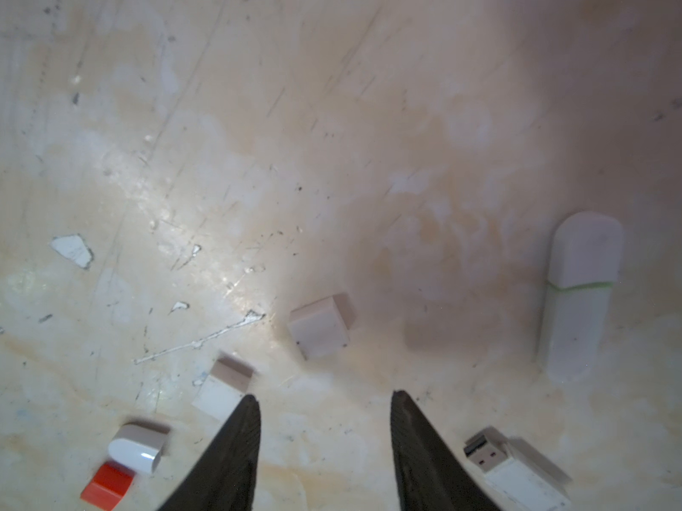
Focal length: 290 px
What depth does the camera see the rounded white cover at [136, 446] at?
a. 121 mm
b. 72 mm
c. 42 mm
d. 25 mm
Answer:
a
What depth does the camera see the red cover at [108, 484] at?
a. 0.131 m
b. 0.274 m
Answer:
a
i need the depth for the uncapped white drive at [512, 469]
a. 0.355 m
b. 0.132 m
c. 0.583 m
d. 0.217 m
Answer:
b
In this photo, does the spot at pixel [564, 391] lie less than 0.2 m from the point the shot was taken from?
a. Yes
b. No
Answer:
a
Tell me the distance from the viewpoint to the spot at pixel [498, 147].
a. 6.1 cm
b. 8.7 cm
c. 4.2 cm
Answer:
b
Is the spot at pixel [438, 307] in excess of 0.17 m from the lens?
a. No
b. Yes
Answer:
a
